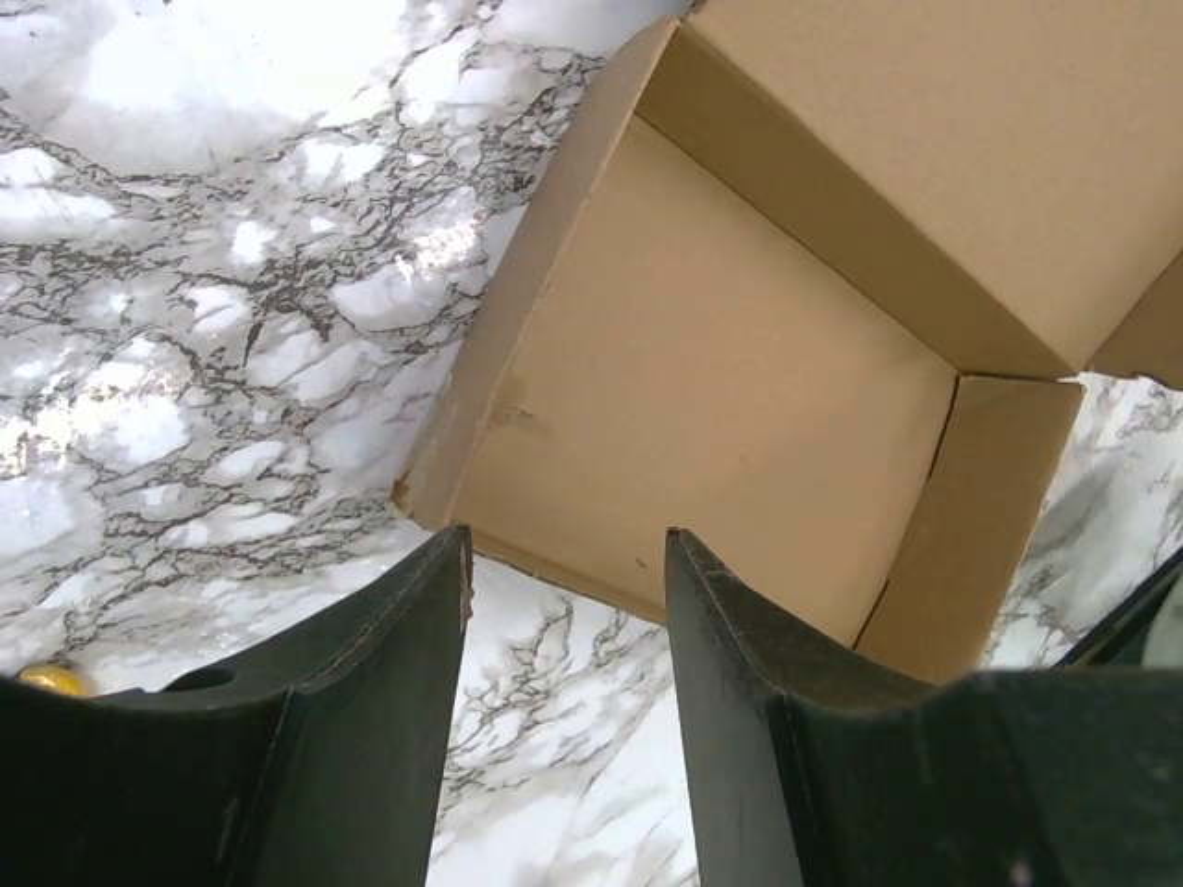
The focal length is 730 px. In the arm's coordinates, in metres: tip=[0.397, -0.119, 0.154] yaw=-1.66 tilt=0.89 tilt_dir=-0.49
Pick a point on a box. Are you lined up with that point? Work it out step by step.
Box: pixel (725, 346)
Where the gripper would land if lowered straight down: (465, 498)
Error right in the picture ≈ 0.135 m
Error up in the picture ≈ 0.053 m
Picture right, in the arm's axes = (cos(yaw), sin(yaw)) = (cos(-1.66), sin(-1.66)) = (-0.089, -0.996)
Picture up, in the arm's axes = (-sin(yaw), cos(yaw)) = (0.996, -0.089)
Move = error right × picture right + error up × picture up = 0.135 × (-0.089, -0.996) + 0.053 × (0.996, -0.089) = (0.041, -0.139) m
Goal = tip + move = (0.397, -0.119) + (0.041, -0.139) = (0.438, -0.258) m
Distance to move = √(0.041² + (-0.139)²) = 0.145 m
Lined up (within 0.02 m)? 0.145 ≥ 0.02, so no
